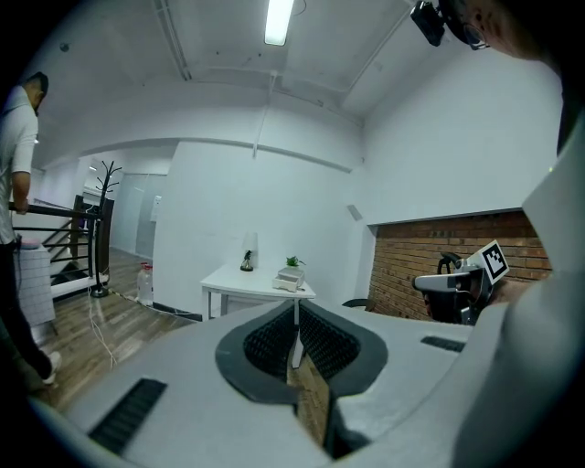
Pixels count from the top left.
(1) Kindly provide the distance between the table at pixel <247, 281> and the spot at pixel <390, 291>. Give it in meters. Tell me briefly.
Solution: About 1.43 m apart.
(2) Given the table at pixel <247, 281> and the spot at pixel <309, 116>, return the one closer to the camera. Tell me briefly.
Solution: the table at pixel <247, 281>
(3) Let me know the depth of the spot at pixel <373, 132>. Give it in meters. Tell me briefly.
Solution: 1.52 m from the camera.
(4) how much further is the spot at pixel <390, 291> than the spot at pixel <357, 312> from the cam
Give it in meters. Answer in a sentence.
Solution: My estimate is 1.14 m.
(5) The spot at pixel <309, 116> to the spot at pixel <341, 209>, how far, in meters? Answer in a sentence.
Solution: I'd say 1.39 m.
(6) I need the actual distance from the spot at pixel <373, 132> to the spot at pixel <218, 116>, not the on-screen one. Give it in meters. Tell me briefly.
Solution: Best guess: 2.10 m.
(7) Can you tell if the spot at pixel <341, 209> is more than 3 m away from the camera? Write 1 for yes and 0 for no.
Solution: 0
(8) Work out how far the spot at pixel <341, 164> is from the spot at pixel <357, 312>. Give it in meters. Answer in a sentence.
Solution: I get 1.93 m.
